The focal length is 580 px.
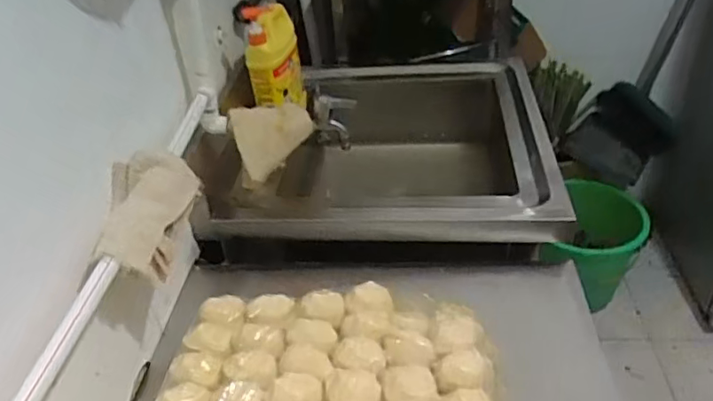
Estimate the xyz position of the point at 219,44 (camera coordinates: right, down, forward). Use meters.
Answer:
(-0.257, -0.291, 1.086)

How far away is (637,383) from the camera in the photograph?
1.553 metres

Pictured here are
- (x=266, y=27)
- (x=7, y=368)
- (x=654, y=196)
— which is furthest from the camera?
(x=654, y=196)

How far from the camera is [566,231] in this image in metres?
0.881

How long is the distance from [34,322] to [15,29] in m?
0.418

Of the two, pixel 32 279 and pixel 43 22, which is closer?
pixel 43 22

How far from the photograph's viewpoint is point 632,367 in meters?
1.595

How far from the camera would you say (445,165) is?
4.337ft

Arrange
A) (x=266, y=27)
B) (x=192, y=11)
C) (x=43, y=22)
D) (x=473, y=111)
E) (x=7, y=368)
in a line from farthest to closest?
(x=473, y=111)
(x=266, y=27)
(x=192, y=11)
(x=7, y=368)
(x=43, y=22)

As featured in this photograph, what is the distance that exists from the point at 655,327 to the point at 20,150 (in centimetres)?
165.4

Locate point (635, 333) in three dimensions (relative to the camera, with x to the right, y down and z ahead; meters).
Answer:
(0.804, 0.382, 1.673)

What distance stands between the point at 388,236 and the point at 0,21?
58.6 cm

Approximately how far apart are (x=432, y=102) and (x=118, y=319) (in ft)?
2.803

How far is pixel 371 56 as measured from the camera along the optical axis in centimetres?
170.0

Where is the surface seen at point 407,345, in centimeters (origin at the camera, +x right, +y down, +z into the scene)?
(5.9, 16.7, 66.6)

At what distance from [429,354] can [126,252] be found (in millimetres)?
353

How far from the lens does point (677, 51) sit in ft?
5.617

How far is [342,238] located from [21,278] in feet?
1.535

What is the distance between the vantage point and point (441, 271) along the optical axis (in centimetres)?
93.5

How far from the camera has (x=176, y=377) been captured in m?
0.657

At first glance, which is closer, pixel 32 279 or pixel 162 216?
pixel 162 216

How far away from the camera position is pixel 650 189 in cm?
171.8

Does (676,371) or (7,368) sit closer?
(7,368)
